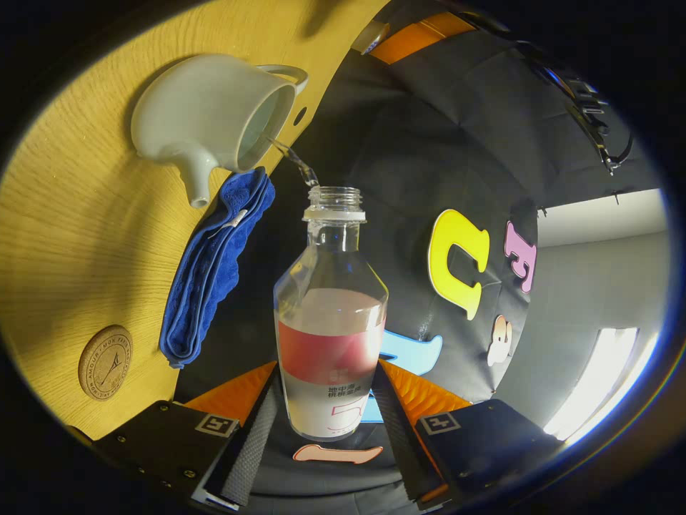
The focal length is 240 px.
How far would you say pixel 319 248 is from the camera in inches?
4.31

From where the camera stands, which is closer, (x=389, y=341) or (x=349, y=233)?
(x=349, y=233)

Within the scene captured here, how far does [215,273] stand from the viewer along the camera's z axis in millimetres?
263

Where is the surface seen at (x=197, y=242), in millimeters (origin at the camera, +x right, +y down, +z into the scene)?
(-188, -23, 255)

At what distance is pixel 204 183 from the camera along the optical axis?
0.091 meters

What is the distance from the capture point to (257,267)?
1.591ft

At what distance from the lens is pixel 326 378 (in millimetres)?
99

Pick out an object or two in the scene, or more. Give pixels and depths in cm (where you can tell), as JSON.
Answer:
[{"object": "towel", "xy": [214, 265], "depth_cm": 26.4}, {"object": "open white teapot", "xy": [204, 114], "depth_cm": 7.3}, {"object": "clear water bottle", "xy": [330, 315]}, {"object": "coaster", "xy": [105, 361]}]

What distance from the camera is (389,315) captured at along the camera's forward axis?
565 millimetres

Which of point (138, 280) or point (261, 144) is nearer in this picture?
point (261, 144)

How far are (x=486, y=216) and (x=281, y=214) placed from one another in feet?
2.556

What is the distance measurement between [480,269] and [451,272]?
17.6 cm

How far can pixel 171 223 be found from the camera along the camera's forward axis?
0.198 meters

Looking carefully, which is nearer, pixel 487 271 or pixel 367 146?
pixel 367 146

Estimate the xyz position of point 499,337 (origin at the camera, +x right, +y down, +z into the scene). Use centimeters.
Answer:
(71.3, 39.4, 79.6)

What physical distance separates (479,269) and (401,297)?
37.8 cm

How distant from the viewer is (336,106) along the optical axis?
59.8cm

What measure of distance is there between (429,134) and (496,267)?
2.119 ft
